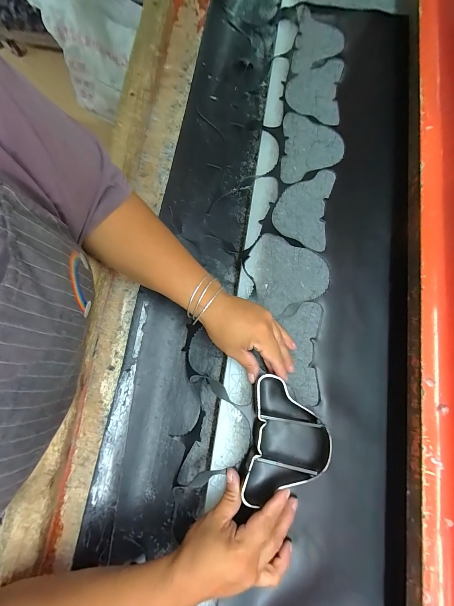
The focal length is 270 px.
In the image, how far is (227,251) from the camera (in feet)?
1.428

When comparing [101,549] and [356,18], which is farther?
[356,18]

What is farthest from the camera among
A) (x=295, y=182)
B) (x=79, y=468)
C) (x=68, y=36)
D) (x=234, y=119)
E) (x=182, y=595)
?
(x=68, y=36)

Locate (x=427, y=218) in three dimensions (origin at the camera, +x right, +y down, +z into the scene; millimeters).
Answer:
(255, -107, 339)

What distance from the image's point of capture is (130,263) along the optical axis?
12.53 inches

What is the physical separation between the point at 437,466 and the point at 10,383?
1.323 feet

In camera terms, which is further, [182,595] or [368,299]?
[368,299]

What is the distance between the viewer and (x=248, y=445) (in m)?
0.345

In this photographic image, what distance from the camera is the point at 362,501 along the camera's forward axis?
1.102 ft

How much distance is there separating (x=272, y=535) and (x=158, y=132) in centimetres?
59.3

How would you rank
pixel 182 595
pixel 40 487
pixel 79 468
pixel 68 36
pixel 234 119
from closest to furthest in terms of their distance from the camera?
pixel 182 595 → pixel 40 487 → pixel 79 468 → pixel 234 119 → pixel 68 36

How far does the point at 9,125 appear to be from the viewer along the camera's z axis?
18.3 centimetres

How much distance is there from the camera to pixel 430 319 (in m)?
0.310

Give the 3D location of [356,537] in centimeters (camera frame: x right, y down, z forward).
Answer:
(15.8, 28.6, 32.3)

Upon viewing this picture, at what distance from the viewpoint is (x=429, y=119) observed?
0.374m

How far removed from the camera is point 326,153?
0.435m

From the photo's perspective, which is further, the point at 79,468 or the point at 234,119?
the point at 234,119

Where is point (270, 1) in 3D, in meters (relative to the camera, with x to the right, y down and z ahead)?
(0.082, -0.574, 0.510)

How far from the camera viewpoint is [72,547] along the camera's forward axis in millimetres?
329

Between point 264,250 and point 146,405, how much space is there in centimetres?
28.3

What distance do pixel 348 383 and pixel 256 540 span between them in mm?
211

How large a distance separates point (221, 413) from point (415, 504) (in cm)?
23.0

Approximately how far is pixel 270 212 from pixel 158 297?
218 millimetres
